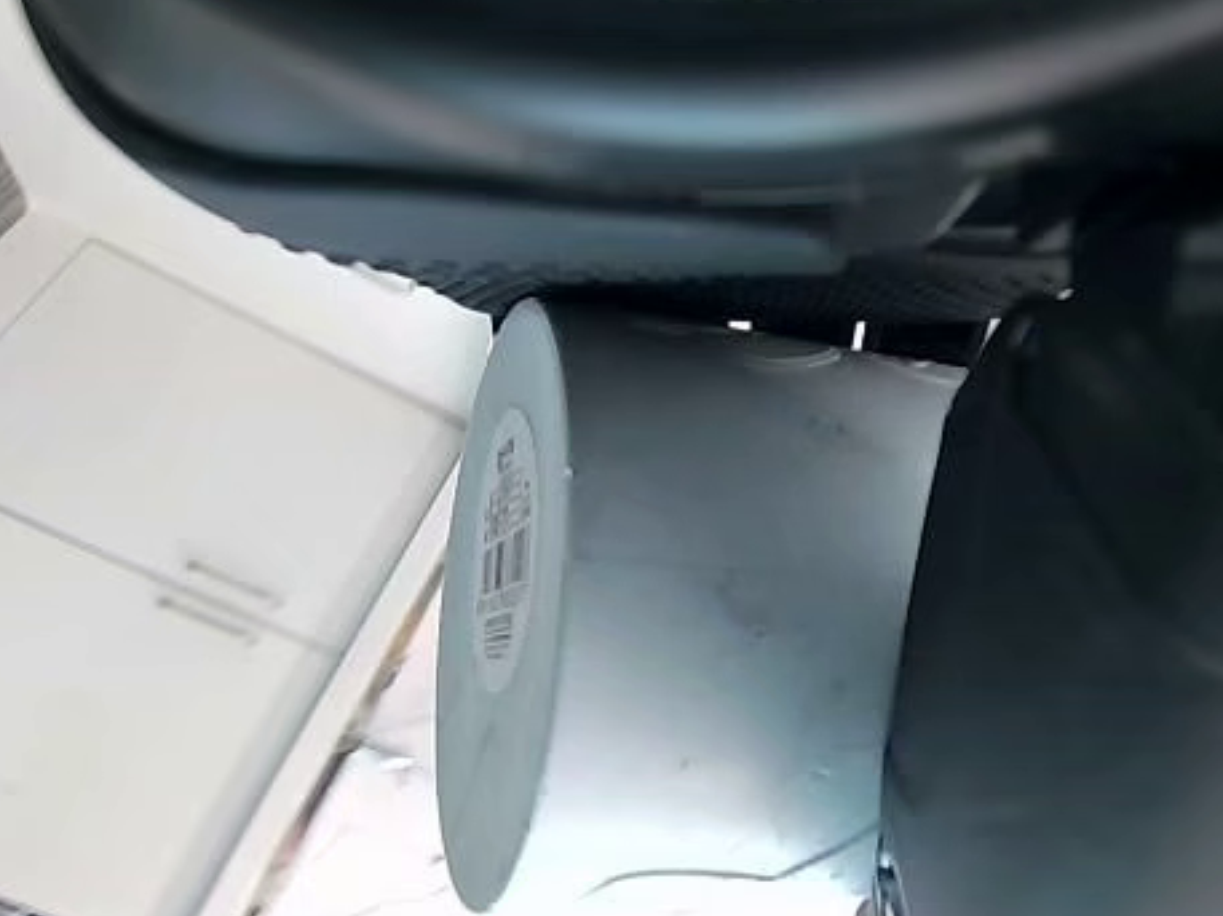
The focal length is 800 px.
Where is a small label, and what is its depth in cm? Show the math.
Position in the image: (507, 537)
Endpoints: (498, 689), (514, 411)
Span in pixels = sqrt((514 - 498)**2 + (689 - 411)**2) = 278 px
Real span ~ 2.8 cm
Distance = focal length * real span / span in pixels = 800 * 2.8 / 278 = 8.1 cm
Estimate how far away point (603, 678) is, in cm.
6.7
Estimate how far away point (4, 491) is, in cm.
111.0
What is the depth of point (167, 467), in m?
1.185
